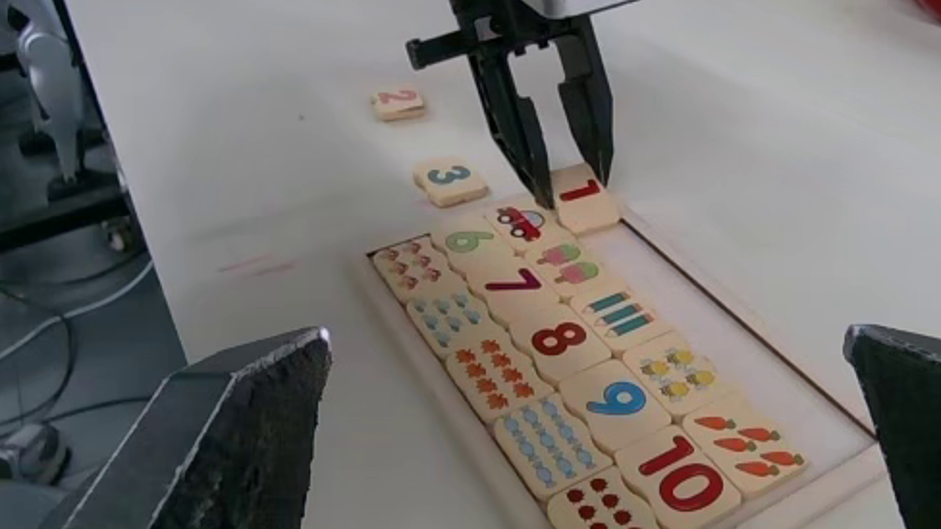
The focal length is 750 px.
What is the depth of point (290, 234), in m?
0.344
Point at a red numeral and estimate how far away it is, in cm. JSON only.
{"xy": [548, 342], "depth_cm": 28.1}
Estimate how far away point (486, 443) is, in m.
0.247
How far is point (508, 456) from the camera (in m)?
0.242
